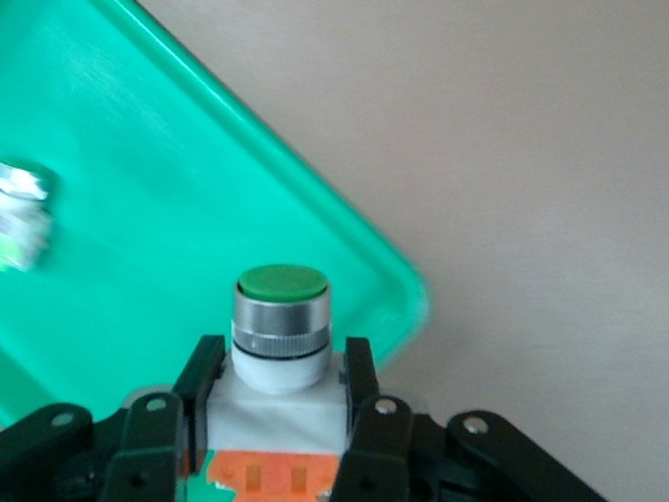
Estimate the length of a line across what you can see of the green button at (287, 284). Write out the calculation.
Physical span ≈ 2.4 cm
Opposite edges: (238, 284), (327, 284)
Apparent span = 327 - 238 = 89 px
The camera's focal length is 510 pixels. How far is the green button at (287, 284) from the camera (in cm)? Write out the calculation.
Distance from the camera = focal length · physical span / apparent span = 510 · 2.4 / 89 = 13.8 cm
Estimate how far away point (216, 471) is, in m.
0.128
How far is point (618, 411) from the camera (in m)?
0.314
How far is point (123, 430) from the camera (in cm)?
10.6
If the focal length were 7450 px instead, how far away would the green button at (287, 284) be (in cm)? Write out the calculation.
Distance from the camera = focal length · physical span / apparent span = 7450 · 2.4 / 89 = 200.9 cm
